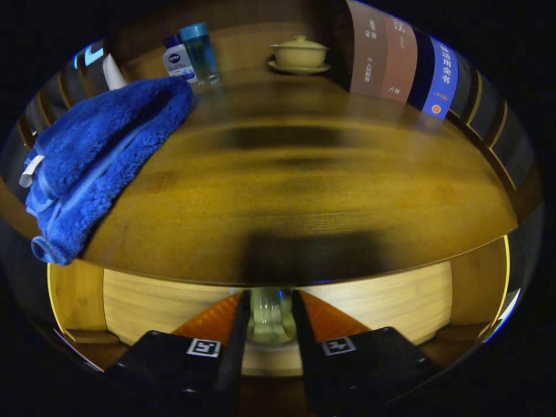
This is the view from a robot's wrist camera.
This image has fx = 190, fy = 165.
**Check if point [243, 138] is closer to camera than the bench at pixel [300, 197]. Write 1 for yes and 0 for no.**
0

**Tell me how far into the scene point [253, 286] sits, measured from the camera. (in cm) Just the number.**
7.4

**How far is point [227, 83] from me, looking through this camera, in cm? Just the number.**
18.3

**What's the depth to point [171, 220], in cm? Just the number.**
8.9

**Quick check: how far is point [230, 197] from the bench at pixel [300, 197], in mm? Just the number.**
36

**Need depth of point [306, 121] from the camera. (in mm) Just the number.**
126

